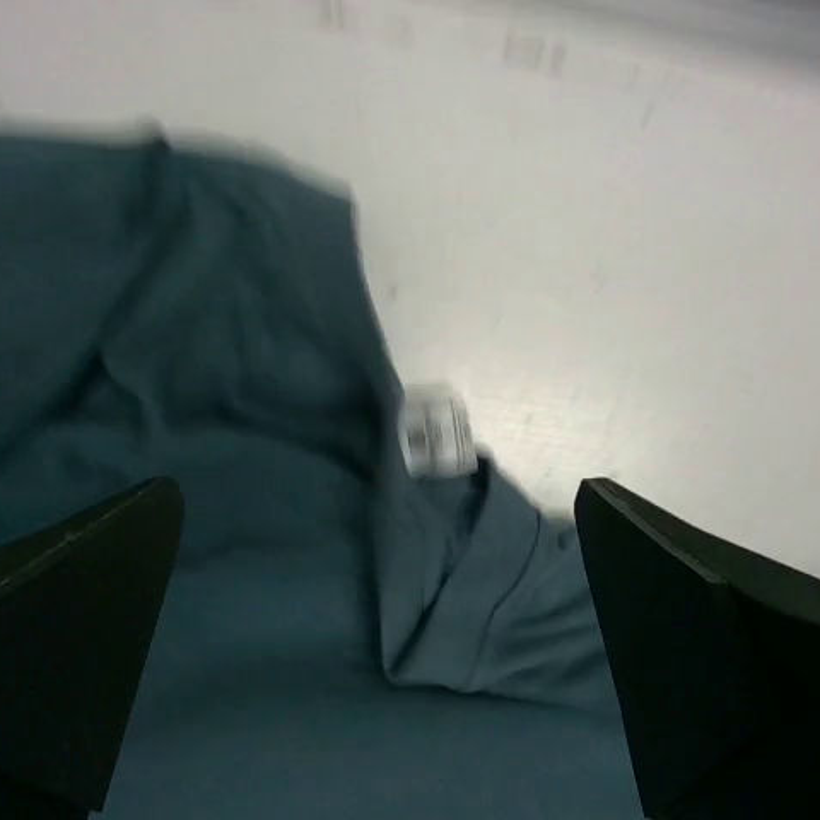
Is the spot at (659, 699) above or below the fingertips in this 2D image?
Below
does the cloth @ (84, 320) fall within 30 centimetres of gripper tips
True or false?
True
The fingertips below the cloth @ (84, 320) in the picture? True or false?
True
